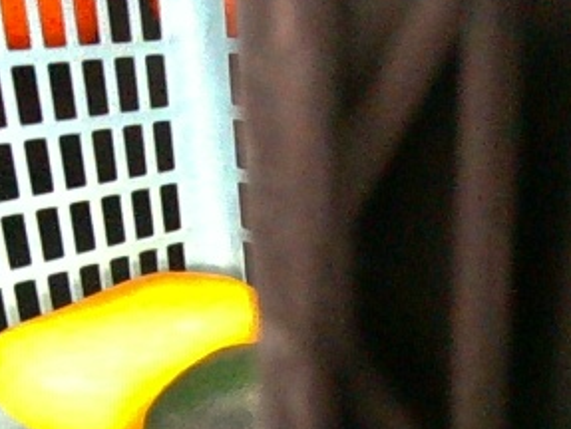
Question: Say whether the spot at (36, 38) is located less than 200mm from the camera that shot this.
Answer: no

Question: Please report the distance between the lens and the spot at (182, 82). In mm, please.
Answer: 319mm

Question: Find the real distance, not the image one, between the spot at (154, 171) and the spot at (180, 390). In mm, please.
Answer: 93mm

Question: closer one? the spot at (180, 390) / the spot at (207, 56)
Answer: the spot at (180, 390)

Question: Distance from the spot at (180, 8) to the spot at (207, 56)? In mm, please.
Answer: 20mm

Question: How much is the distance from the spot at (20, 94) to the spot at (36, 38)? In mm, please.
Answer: 21mm

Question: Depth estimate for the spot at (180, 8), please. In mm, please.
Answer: 312mm

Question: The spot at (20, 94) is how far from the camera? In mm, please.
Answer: 302mm

